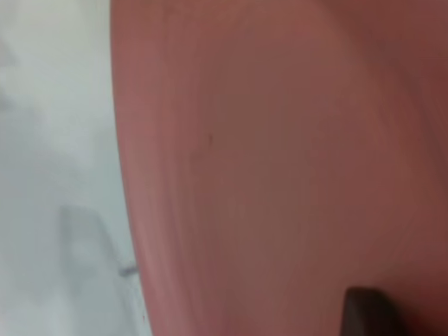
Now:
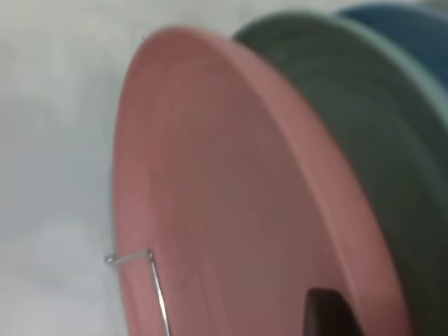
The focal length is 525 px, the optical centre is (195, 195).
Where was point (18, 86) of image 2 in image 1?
[46, 146]
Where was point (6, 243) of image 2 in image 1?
[45, 267]
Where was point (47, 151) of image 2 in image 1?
[71, 196]
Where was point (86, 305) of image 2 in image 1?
[110, 312]
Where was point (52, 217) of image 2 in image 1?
[79, 246]
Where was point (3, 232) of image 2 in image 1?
[43, 259]
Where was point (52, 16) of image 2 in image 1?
[67, 91]
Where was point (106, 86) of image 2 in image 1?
[113, 143]
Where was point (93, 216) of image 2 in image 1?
[110, 243]
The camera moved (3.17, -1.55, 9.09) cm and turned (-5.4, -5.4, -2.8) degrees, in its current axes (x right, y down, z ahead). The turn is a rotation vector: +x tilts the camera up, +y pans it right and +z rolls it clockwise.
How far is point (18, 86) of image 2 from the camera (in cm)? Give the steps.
In image 1: (46, 146)
Lens distortion: small
Corrected for the turn = (46, 146) rotated by (5.4, 5.4, 2.8) degrees = (100, 91)
Shift in x = 100 - 18 = 82 px
Pixels from centre = 100 - 195 = -95 px
Depth = (focal length * move right - pixels from centre * move ahead) / shift = (525 * 3.17 - (-95) * 9.09) / 82 = (1664.25 - (-863.55)) / 82 = 2527.8 / 82 = 30.8 cm
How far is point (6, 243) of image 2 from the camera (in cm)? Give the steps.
In image 1: (45, 267)
Lens distortion: small
Corrected for the turn = (45, 267) rotated by (5.4, 5.4, 2.8) degrees = (96, 210)
Shift in x = 96 - 6 = 90 px
Pixels from centre = 96 - 195 = -99 px
Depth = (focal length * move right - pixels from centre * move ahead) / shift = (525 * 3.17 - (-99) * 9.09) / 90 = (1664.25 - (-899.91)) / 90 = 2564.16 / 90 = 28.5 cm
